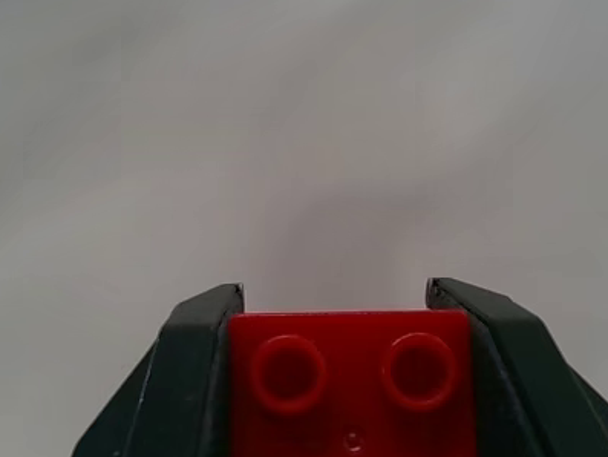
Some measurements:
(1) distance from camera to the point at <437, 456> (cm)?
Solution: Around 7.2 cm.
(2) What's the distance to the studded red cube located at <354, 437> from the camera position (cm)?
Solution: It's 7.3 cm away.
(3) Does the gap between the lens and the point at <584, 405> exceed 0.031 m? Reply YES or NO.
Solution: YES
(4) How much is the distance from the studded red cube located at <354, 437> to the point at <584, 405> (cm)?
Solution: Roughly 2.7 cm.
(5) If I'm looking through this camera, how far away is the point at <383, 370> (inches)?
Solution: Depth: 2.9 in.
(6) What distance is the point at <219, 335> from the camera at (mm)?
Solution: That's 74 mm.
